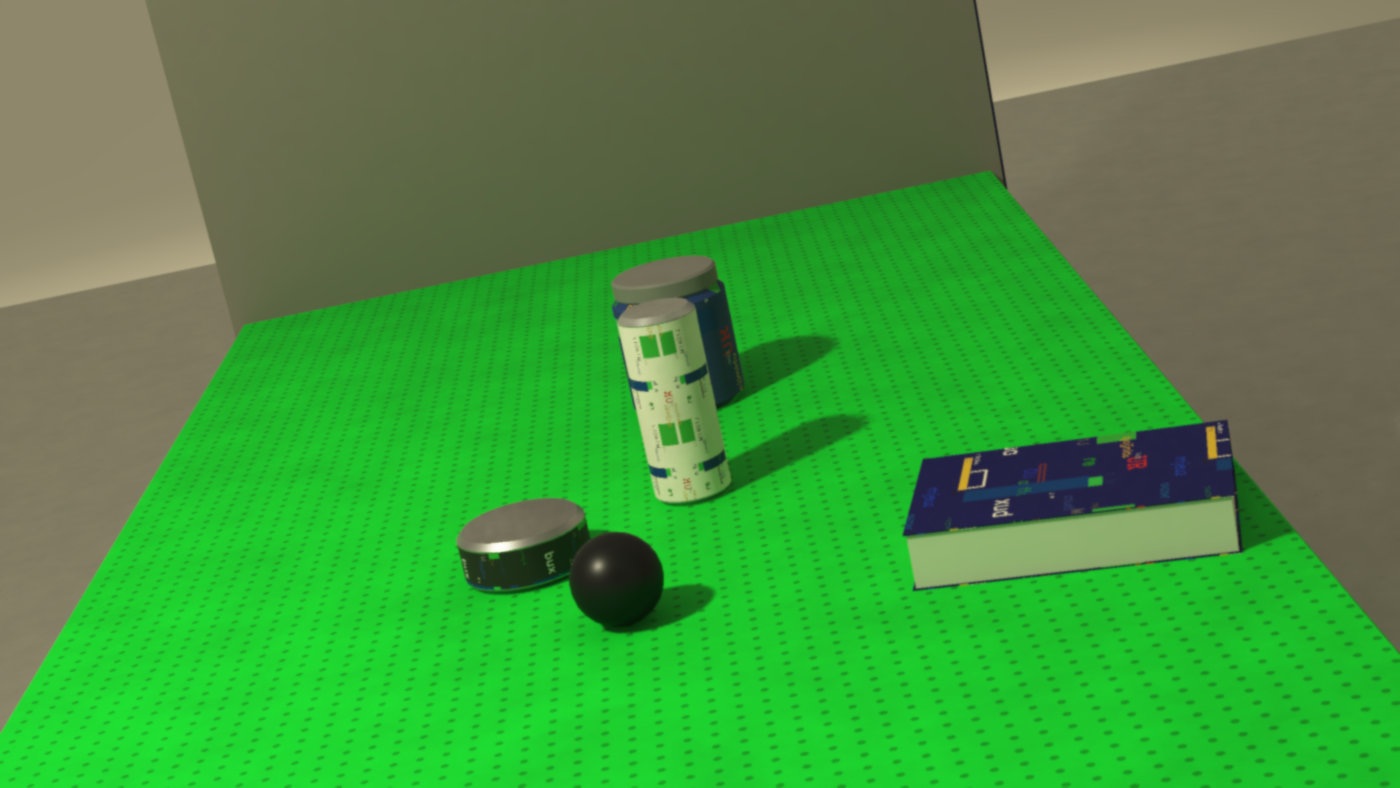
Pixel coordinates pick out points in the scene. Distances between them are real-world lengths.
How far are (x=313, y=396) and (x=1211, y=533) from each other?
980mm

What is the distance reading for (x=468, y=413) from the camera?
6.243 ft

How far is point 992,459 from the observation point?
1434mm

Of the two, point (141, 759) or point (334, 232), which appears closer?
point (141, 759)

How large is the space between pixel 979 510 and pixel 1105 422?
0.243 m

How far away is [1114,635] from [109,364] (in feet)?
13.848

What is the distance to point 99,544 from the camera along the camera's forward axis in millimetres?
3889

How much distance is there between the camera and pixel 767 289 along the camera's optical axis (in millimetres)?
2094

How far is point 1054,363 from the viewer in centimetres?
171.3

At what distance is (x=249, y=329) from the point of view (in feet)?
7.759

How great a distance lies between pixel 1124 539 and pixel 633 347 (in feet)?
1.251

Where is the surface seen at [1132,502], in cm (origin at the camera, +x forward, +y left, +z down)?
(131.8, -24.5, 6.1)

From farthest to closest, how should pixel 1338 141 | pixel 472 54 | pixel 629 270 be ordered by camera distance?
1. pixel 1338 141
2. pixel 472 54
3. pixel 629 270

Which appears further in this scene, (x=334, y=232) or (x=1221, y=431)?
(x=334, y=232)

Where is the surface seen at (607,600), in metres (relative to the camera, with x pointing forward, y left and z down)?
(1.361, 0.054, 0.121)

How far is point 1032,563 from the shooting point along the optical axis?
133.4cm

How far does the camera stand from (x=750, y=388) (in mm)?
1809
